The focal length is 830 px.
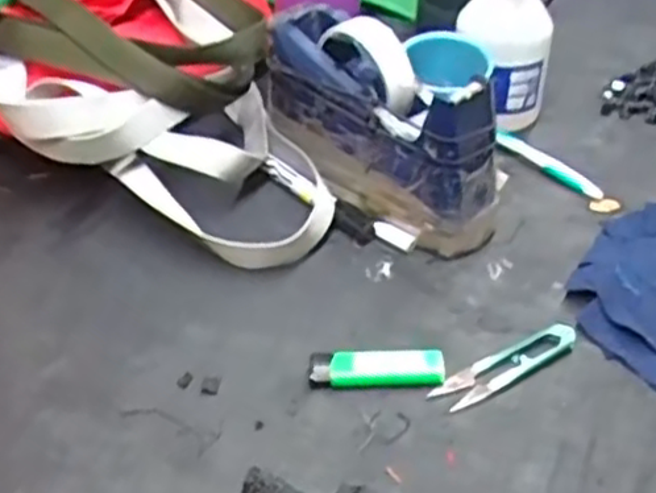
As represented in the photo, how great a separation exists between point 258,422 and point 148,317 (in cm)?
12.0

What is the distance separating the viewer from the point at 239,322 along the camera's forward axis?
0.538 m

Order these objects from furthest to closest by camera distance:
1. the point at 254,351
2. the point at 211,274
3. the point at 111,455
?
the point at 211,274 → the point at 254,351 → the point at 111,455

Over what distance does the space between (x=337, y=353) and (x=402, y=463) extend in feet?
0.261

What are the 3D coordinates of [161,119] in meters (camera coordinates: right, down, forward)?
(-0.124, -0.095, 0.623)

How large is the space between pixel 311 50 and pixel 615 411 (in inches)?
12.80

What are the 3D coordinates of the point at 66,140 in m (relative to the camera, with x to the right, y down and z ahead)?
(-0.179, -0.073, 0.575)

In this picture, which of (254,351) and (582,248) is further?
(582,248)

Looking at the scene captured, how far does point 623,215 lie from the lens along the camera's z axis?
24.21 inches

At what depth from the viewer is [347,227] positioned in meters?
0.611

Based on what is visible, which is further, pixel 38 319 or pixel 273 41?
pixel 273 41

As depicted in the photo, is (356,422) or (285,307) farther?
(285,307)

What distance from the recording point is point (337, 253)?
0.589 metres

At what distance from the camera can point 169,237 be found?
0.604 meters

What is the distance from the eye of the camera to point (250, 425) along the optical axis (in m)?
0.480

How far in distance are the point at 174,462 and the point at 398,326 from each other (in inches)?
6.36

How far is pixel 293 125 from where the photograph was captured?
2.080ft

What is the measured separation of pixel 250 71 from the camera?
662mm

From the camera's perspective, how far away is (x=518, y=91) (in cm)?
68.2

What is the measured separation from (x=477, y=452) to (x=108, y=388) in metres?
0.224

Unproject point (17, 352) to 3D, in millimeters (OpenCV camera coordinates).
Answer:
(-194, 66, 528)

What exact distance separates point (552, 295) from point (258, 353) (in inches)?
7.88

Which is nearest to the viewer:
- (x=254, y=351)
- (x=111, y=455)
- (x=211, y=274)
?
(x=111, y=455)
